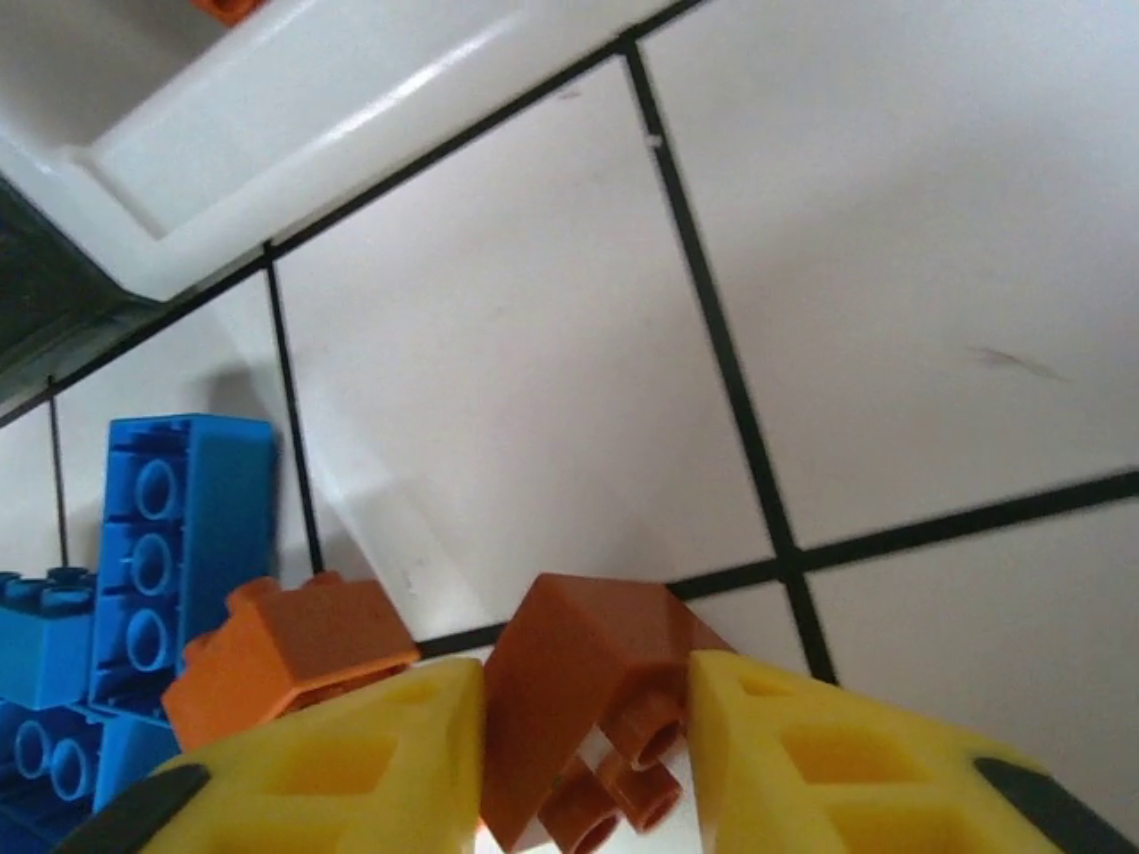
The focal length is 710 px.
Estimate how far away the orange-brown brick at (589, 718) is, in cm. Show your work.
Physical size ~ 2.7 cm
Opposite edges: (486, 709), (686, 727)
Size in the image = sqrt((686 - 486)**2 + (727 - 709)**2) = 201 px
Depth = focal length * physical size / size in the image = 710 * 2.7 / 201 = 9.5 cm
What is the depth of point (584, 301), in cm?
13.0
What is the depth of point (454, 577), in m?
0.138
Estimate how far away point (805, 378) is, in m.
0.111
